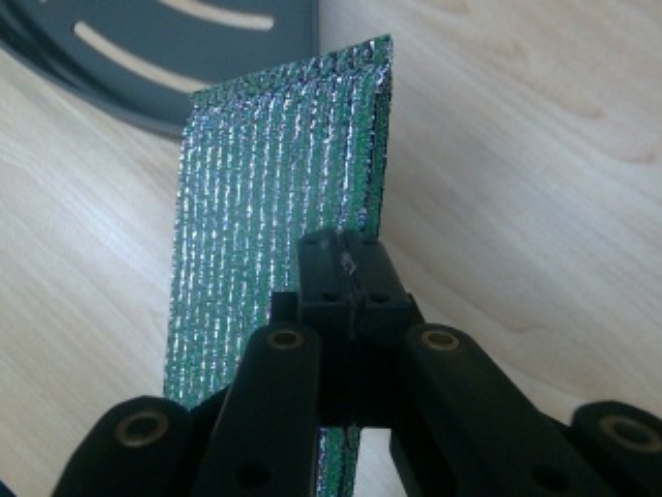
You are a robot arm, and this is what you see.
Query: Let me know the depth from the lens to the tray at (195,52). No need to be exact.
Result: 23 centimetres.
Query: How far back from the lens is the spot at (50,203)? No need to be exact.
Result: 23 centimetres.
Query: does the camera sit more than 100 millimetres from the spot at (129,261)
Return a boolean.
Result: True
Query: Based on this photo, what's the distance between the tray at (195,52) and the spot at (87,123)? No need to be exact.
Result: 7 centimetres.
